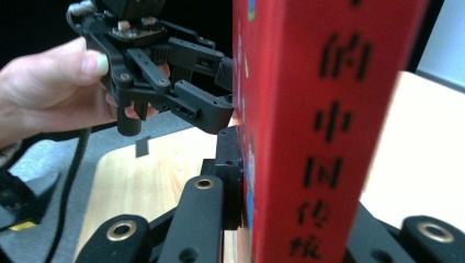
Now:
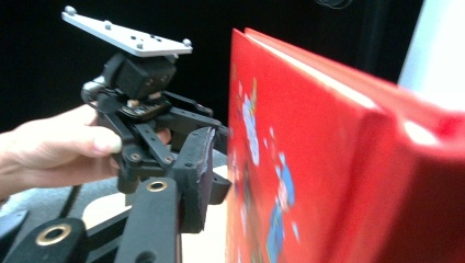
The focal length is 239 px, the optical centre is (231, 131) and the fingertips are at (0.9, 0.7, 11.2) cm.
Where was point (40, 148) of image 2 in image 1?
[28, 80]
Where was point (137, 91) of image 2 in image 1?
[126, 7]
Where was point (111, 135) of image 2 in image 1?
[97, 55]
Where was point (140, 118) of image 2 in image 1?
[133, 42]
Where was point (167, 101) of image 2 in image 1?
[163, 28]
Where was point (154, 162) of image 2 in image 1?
[147, 86]
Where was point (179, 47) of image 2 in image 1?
out of view
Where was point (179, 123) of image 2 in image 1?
[178, 54]
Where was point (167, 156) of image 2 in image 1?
[161, 79]
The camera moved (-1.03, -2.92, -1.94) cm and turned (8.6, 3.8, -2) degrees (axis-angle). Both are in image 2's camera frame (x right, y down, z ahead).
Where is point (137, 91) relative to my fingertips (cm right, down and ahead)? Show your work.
Match in image 1: (126, 7)
Lens distortion: small
Without the rotation = (126, 7) rotated by (-8.6, -3.8, 2) degrees = (118, 43)
Disparity in y = 43 - 91 = -48 px
Pixels from centre = 43 - 131 = -88 px
Depth = (focal length * move down - pixels from centre * move ahead) / disparity = (239 * (-2.92) - (-88) * (-1.94)) / (-48) = (-697.88 - 170.72) / (-48) = -868.6 / (-48) = 18.1 cm
Right of the camera = (x - centre x) * depth / focal length = (137 - 231) * 18.1 / 239 = -7.1 cm
Down from the camera = (y - centre y) * depth / focal length = (91 - 131) * 18.1 / 239 = -3.0 cm
From the fingertips = (right, down, depth) - fingertips = (-7.1, -3.0, 18.1) - (0.9, 0.7, 11.2) = (-8.0, -3.7, 6.9) cm
Between the fingers? no
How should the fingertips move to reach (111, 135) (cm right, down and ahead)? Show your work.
Match in image 1: (97, 55)
Lens distortion: small
Without the rotation = (97, 55) rotated by (-8.6, -3.8, 2) degrees = (83, 86)
Disparity in y = 86 - 135 = -49 px
Pixels from centre = 86 - 131 = -45 px
Depth = (focal length * move down - pixels from centre * move ahead) / disparity = (239 * (-2.92) - (-45) * (-1.94)) / (-49) = (-697.88 - 87.3) / (-49) = -785.18 / (-49) = 16.0 cm
Right of the camera = (x - centre x) * depth / focal length = (111 - 231) * 16.0 / 239 = -8.0 cm
Down from the camera = (y - centre y) * depth / focal length = (135 - 131) * 16.0 / 239 = 0.3 cm
From the fingertips = (right, down, depth) - fingertips = (-8.0, 0.3, 16.0) - (0.9, 0.7, 11.2) = (-8.9, -0.4, 4.8) cm
Between the fingers? no
